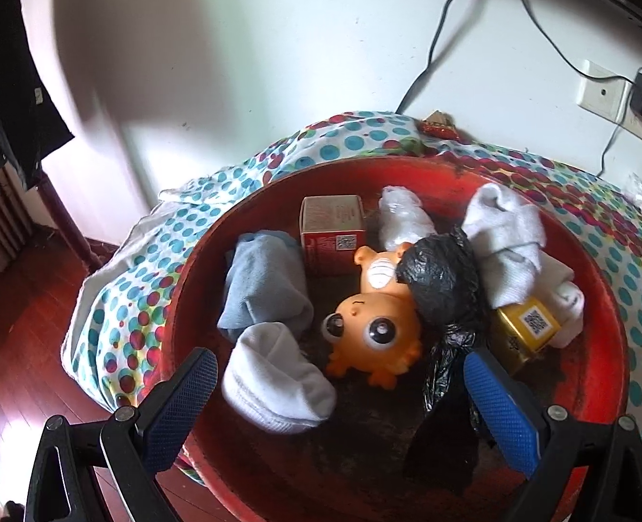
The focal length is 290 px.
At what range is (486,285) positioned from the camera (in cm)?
13.3

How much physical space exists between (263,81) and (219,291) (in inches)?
16.14

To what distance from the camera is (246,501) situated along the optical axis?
9.1cm

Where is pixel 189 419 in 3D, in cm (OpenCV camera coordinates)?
(-4.4, 5.2, 8.0)

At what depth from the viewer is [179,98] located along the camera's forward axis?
504mm

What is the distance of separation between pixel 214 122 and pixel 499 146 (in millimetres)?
534

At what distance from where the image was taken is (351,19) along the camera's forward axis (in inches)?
12.91

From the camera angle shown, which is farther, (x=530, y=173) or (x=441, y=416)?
(x=530, y=173)

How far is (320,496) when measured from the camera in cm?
11.9

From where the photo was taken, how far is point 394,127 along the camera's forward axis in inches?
14.46

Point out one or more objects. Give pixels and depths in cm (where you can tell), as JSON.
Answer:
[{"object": "yellow box", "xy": [527, 328], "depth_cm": 12.5}, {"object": "red basin", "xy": [595, 277]}, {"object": "black bag", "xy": [446, 294], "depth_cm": 12.9}, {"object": "orange toy", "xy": [374, 323], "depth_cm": 14.1}, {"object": "blue-grey sock", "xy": [265, 285], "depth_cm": 16.5}, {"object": "white sock", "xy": [274, 380], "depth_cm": 12.0}]

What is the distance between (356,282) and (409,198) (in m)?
0.078

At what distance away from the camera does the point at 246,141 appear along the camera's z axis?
0.543m

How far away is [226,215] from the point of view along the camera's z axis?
22.8 cm

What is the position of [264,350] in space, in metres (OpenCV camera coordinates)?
(-0.027, 0.042, 0.132)

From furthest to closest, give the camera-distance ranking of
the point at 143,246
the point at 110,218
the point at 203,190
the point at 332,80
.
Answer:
the point at 110,218 > the point at 203,190 > the point at 143,246 > the point at 332,80

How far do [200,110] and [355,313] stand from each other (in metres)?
0.565

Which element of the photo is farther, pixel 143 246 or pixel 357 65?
pixel 143 246
